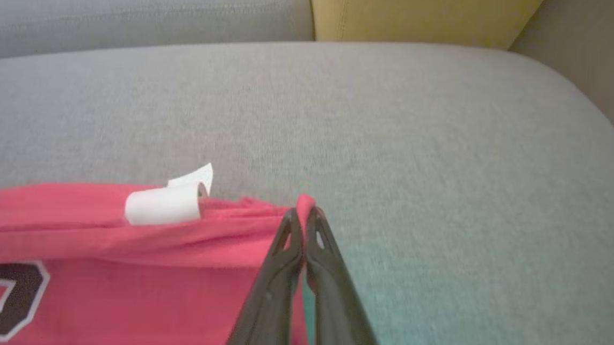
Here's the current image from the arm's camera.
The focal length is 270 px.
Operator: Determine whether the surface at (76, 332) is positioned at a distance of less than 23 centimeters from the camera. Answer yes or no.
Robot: yes
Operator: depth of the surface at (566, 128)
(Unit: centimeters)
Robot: around 24.1 centimeters
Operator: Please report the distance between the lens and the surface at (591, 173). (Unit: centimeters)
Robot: around 21.0 centimeters
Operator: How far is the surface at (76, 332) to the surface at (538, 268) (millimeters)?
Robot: around 263 millimeters
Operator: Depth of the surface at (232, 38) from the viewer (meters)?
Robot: around 0.414 meters
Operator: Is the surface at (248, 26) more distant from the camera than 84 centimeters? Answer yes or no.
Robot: no
